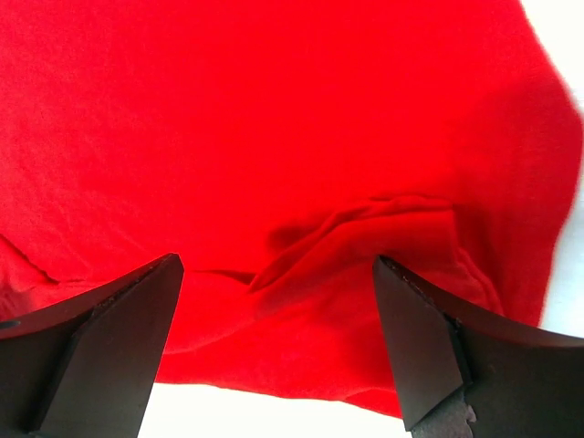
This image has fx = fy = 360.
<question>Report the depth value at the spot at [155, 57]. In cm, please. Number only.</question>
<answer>18.5</answer>
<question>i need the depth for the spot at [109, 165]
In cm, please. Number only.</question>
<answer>23.6</answer>
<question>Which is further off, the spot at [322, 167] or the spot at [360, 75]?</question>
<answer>spot at [322, 167]</answer>
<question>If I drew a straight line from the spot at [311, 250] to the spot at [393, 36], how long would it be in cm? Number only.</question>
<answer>9.7</answer>
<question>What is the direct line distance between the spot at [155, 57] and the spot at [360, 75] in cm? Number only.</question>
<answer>11.1</answer>
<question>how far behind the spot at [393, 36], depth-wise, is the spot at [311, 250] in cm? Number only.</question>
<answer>4.4</answer>
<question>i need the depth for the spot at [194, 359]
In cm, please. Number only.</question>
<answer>26.8</answer>
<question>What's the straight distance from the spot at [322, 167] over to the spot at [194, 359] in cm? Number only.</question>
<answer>18.6</answer>
